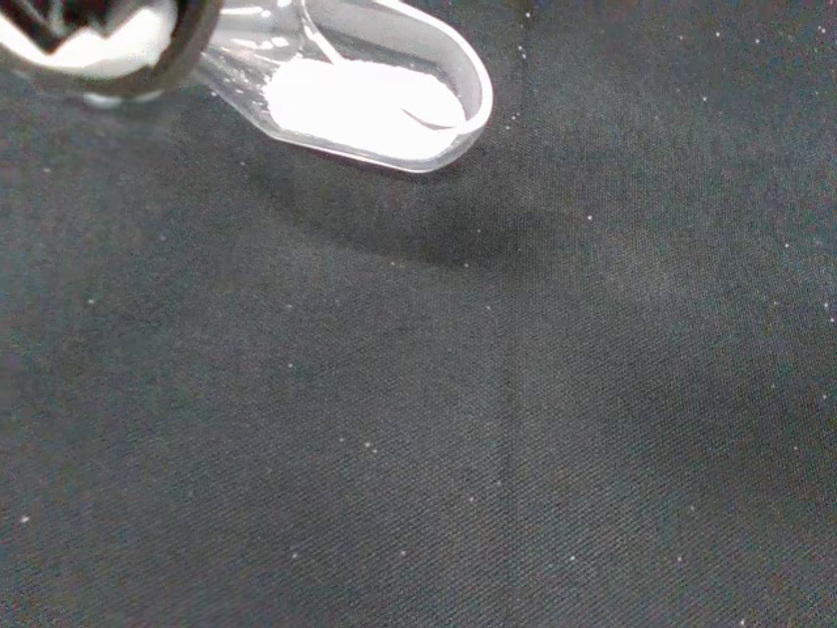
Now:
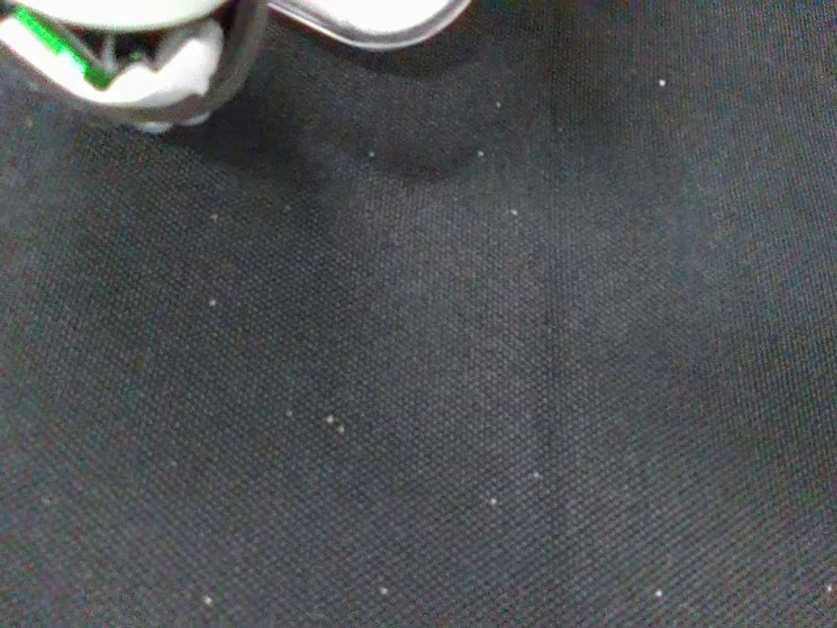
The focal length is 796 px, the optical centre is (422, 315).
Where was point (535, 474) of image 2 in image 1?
[495, 484]
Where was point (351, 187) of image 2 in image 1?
[377, 284]
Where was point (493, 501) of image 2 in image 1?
[468, 500]
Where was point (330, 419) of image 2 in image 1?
[363, 443]
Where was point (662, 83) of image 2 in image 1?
[592, 216]
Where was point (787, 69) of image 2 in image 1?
[680, 209]
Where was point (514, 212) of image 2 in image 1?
[488, 307]
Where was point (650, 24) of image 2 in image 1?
[586, 171]
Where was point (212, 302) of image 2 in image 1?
[285, 361]
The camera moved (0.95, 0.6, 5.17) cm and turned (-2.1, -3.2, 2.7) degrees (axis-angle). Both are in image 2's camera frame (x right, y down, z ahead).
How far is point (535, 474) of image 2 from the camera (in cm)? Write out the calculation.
Same point in image 1: (495, 484)
Lens distortion: small
With the camera's turn undone = (495, 484) rotated by (2.1, 3.2, -2.7) degrees = (547, 450)
Disparity in y = 450 - 474 = -24 px
Pixels from centre = 450 - 315 = 135 px
Depth = (focal length × move down - pixels from centre × move ahead) / disparity = (796 × 0.6 - 135 × 5.17) / (-24) = (477.6 - 697.95) / (-24) = -220.35 / (-24) = 9.2 cm
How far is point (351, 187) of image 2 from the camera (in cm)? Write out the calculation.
Same point in image 1: (377, 284)
Lens distortion: small
With the camera's turn undone = (377, 284) rotated by (2.1, 3.2, -2.7) degrees = (419, 256)
Disparity in y = 256 - 187 = 69 px
Pixels from centre = 256 - 315 = -59 px
Depth = (focal length × move down - pixels from centre × move ahead) / disparity = (796 × 0.6 - (-59) × 5.17) / 69 = (477.6 - (-305.03)) / 69 = 782.63 / 69 = 11.3 cm
